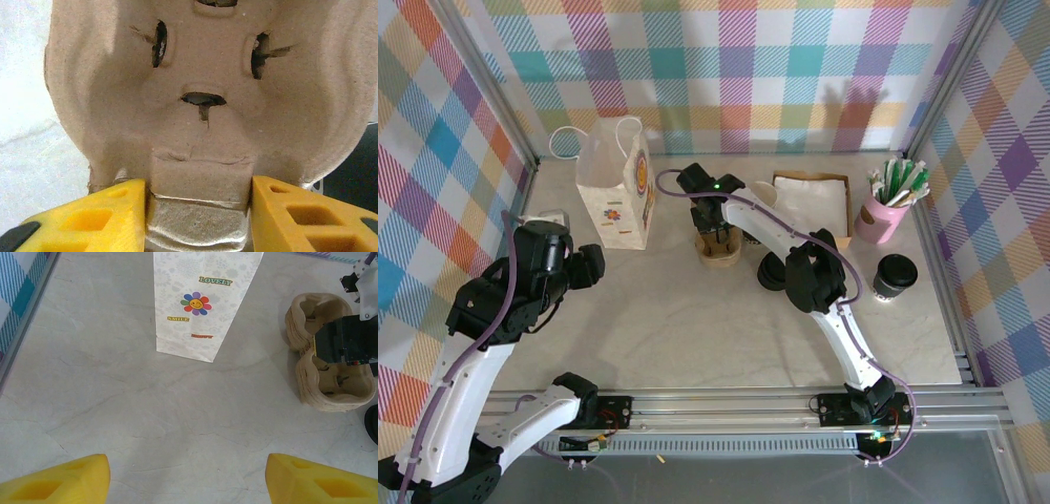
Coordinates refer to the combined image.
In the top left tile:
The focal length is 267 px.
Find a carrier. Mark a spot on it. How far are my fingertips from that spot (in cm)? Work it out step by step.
Where the fingertips would meet: pixel (197, 192), depth ≈ 9.3 cm
Carrier: pixel (210, 51), depth ≈ 12.6 cm
Ahead = object depth - fingertip depth = 12.6 - 9.3 = 3.3 cm
Right of the fingertips ≈ 0.7 cm
Down from the fingertips ≈ -5.5 cm
Distance = √(ahead² + right² + down²) = √(3.3² + 0.7² + (-5.5)²) = 6.5 cm
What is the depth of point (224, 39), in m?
0.126
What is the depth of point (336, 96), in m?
0.088
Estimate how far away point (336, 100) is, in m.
0.088
